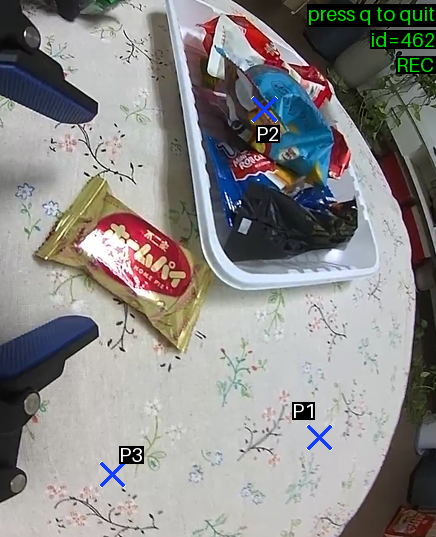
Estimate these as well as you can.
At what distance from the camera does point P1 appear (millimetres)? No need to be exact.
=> approximately 203 mm
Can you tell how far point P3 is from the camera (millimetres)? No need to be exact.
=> approximately 118 mm
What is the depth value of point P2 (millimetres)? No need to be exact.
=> approximately 149 mm
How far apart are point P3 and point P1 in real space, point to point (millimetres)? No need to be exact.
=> approximately 155 mm
